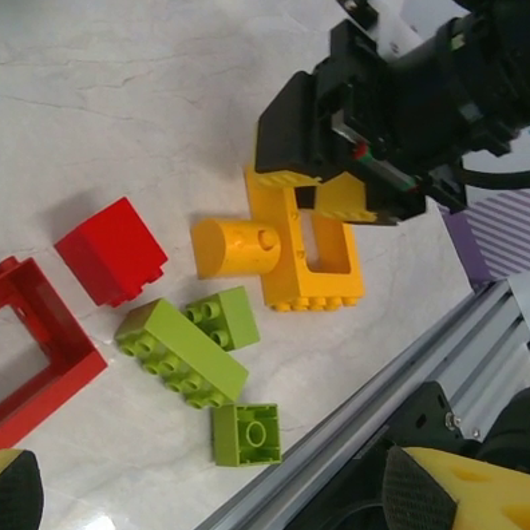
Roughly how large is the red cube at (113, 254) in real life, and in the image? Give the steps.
Real span ≈ 4.1 cm
Endpoints: (88, 220), (140, 291)
Span in the image = √((140 - 88)² + (291 - 220)²) = 88 px
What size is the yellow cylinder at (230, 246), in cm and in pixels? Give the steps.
Real span ≈ 5.2 cm
Endpoints: (194, 249), (280, 243)
Span in the image = √((280 - 194)² + (249 - 243)²) = 86 px
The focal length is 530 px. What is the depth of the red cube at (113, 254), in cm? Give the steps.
Depth = focal length · real span / span in the image = 530 · 4.1 / 88 = 24.7 cm
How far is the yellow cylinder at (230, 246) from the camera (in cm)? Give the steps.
Depth = focal length · real span / span in the image = 530 · 5.2 / 86 = 32.0 cm
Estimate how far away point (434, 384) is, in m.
0.41
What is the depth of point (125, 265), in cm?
24.7
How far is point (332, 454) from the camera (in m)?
0.34
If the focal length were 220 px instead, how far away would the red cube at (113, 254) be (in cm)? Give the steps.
Depth = focal length · real span / span in the image = 220 · 4.1 / 88 = 10.2 cm
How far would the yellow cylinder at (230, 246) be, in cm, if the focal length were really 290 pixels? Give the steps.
Depth = focal length · real span / span in the image = 290 · 5.2 / 86 = 17.5 cm
